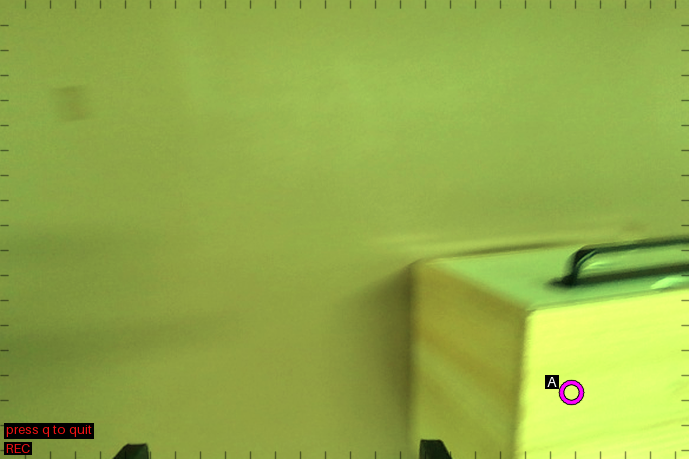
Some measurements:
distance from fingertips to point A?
32.0 cm
